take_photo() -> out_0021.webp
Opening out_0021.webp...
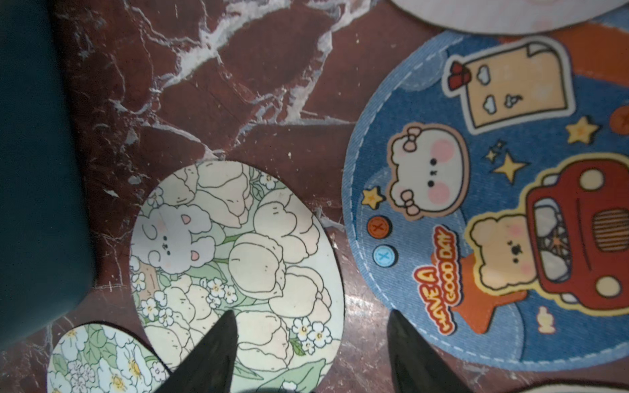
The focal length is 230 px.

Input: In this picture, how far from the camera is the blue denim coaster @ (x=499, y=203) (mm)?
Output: Around 126 millimeters
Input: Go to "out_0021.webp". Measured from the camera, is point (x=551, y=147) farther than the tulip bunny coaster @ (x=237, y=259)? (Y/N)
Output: N
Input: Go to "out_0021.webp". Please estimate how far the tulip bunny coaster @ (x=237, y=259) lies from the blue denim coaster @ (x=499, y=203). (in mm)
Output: Around 167 millimeters
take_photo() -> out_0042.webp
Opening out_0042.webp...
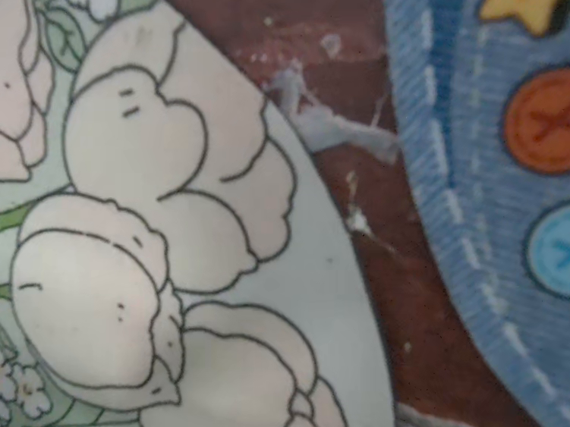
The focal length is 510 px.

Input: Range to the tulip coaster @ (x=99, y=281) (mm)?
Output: Around 104 millimeters
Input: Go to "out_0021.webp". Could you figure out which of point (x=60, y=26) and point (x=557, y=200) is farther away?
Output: Point (x=60, y=26)
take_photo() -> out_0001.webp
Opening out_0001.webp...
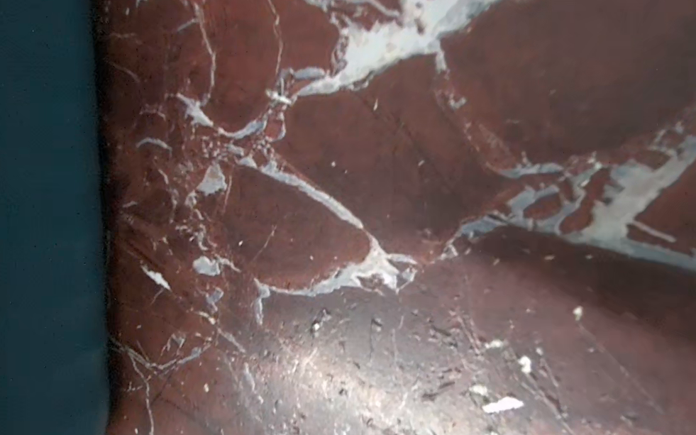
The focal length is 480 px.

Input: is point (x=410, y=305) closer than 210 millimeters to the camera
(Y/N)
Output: Y
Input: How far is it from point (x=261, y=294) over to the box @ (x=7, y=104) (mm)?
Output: Around 100 millimeters
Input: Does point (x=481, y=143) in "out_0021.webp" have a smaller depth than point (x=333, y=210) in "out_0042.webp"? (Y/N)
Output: N
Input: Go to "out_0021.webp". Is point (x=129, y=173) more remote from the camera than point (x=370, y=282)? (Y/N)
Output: Y
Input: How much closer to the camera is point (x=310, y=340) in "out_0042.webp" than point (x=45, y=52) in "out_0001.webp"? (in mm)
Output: 75 millimeters
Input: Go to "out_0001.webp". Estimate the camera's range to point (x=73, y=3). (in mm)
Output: Around 180 millimeters
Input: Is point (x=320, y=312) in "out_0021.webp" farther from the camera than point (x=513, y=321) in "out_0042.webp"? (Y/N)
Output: Y
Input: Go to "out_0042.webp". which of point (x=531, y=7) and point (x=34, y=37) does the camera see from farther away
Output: Point (x=34, y=37)
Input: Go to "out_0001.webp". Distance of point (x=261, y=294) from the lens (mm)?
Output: Around 179 millimeters
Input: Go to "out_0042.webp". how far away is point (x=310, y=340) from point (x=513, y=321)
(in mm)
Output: Around 32 millimeters
